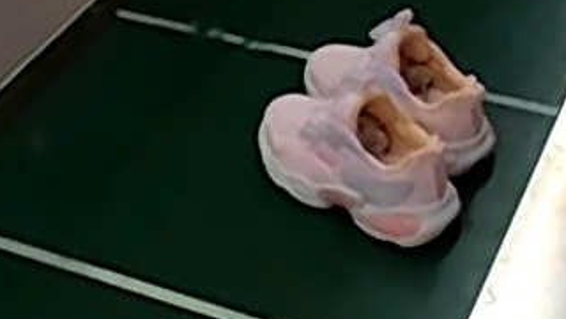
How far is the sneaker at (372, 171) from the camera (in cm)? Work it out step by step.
Edge pixels: (262, 113), (461, 208)
True size across the line of sight ≈ 18.2 cm
Size in the image = √((461 - 262)² + (208 - 113)²) = 221 px
Focal length ≈ 1130 px
Distance from the camera = focal length · true size / size in the image = 1130 · 18.2 / 221 = 93.1 cm
